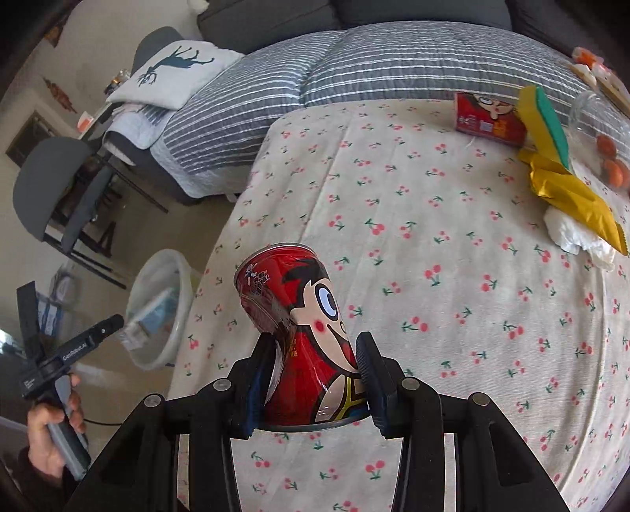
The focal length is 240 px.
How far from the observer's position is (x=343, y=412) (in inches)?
3.12

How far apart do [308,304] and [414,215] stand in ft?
0.484

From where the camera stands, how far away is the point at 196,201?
3.088 feet

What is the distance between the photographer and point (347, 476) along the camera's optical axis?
5.23 inches

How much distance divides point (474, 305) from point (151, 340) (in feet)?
1.472

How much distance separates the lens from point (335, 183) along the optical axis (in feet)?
0.797

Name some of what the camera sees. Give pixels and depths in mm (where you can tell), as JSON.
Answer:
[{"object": "white tissue", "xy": [575, 232]}, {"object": "cherry-print tablecloth", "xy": [433, 236], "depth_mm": 184}, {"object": "yellow wrapper", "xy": [571, 193]}, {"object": "red cartoon can", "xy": [303, 327], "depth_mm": 93}]

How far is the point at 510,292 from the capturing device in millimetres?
144

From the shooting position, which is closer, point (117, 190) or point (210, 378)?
point (210, 378)

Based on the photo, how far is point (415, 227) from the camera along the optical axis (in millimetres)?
193

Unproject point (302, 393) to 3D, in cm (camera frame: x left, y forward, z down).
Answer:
(0.5, 8.2, 4.3)

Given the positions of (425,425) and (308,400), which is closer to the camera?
(425,425)

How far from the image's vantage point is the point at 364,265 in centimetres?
19.7

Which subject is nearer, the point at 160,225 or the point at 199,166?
the point at 199,166

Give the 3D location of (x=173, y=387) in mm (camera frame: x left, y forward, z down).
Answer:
(163, 219, 126)

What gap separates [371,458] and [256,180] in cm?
33.2

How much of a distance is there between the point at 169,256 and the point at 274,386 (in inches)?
12.78

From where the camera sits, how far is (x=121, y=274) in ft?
3.380
